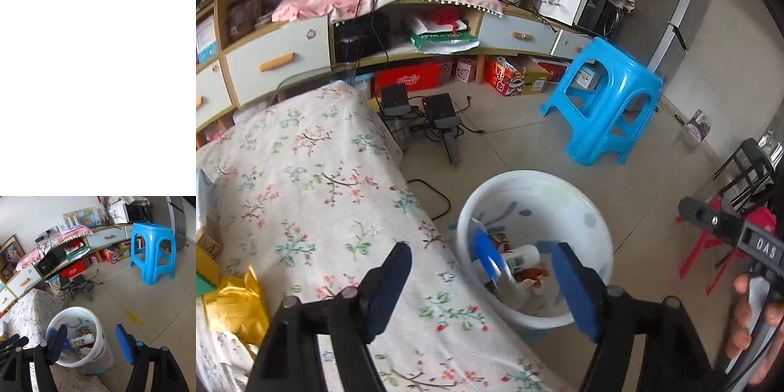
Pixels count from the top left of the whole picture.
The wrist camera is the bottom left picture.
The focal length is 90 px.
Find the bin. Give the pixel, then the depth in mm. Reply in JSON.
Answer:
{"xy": [76, 308], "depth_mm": 294}

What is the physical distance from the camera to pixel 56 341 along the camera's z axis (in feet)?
0.242

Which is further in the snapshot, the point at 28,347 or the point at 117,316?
the point at 117,316

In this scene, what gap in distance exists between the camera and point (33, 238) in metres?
0.719

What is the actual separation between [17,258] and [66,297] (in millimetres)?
786

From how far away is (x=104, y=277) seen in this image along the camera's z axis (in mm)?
862

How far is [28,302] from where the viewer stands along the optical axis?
37.5 centimetres

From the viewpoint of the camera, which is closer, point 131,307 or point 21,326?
point 21,326

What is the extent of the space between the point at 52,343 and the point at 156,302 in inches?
26.48

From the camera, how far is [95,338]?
0.372 metres

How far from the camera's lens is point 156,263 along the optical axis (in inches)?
22.46

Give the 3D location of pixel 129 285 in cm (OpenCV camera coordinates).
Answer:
(25.3, -6.8, 72.5)

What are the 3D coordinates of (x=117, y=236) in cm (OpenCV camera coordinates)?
(22.4, -65.0, 88.1)

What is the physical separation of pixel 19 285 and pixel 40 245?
1.479 ft

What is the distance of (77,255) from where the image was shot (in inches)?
32.01

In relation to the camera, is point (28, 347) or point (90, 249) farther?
point (90, 249)

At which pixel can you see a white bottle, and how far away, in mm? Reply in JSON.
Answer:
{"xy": [82, 340], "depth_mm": 307}

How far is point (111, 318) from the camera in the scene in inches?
22.64

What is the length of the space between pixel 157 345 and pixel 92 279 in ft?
2.512
